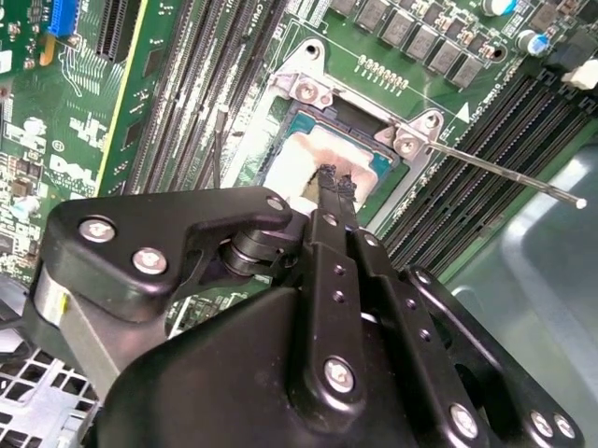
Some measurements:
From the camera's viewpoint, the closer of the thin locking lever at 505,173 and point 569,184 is the thin locking lever at 505,173.
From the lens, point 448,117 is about 15.0 cm away.
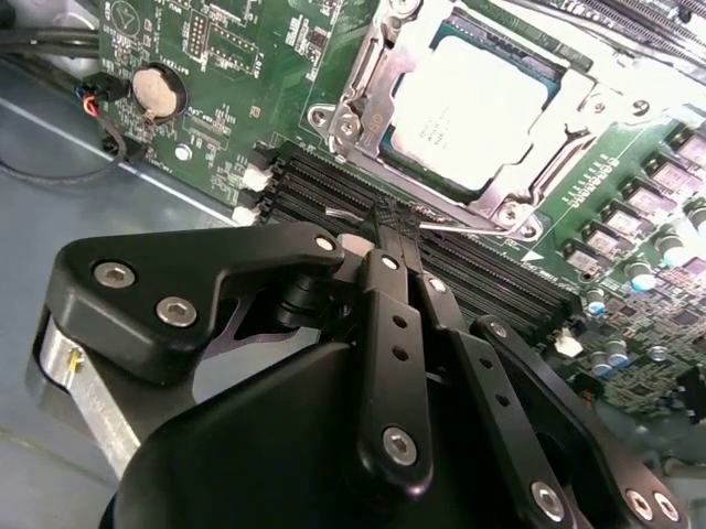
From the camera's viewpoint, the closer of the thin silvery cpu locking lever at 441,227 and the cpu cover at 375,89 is the cpu cover.
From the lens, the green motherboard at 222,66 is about 16.9 cm away.
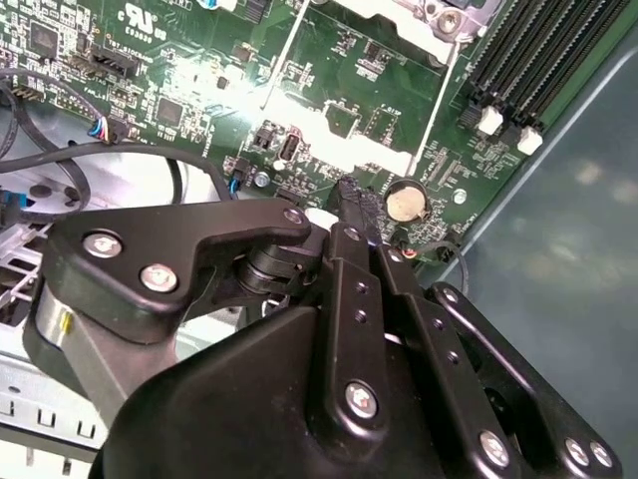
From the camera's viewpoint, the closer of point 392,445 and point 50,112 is point 392,445.
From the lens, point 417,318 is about 9.3 cm away.
